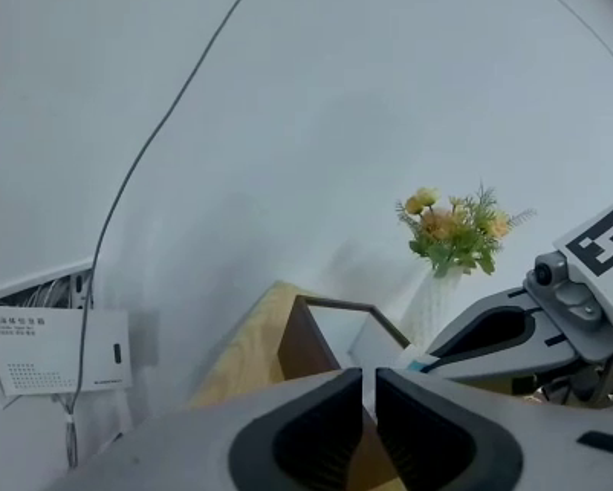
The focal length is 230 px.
Tell me how much more distant pixel <538, 143> is than pixel <555, 352>. (in cm)
around 32.6cm
Tell me how much more distant pixel <347, 263> is than the box at <324, 321>. (in cm)
around 22.3cm
What depth would a depth sensor at the camera report for pixel <223, 185>, in cm?
around 53.0cm
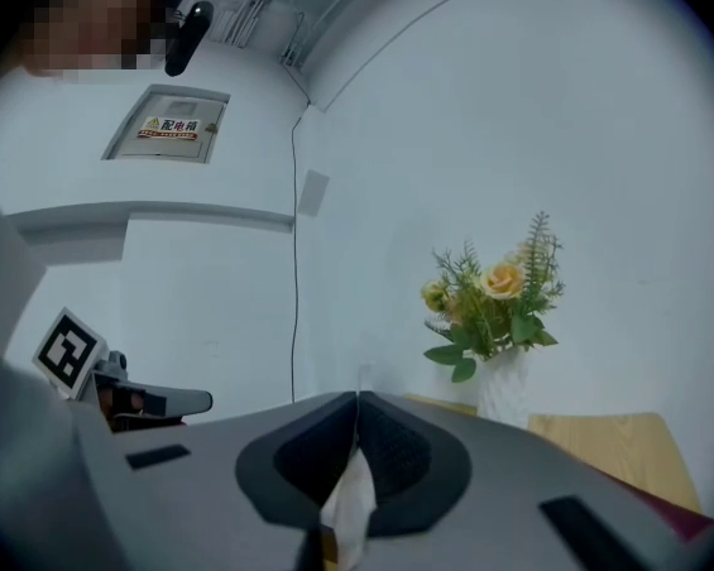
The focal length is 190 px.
Tell me how much more distant pixel <272, 159> is than pixel <228, 259>. (in cm)
around 14.0cm
Tell me how much more distant pixel <239, 139> is than pixel <465, 176>. (in cm)
around 31.5cm
What depth would a depth sensor at the camera report for pixel <226, 258>, in cm?
around 62.9cm
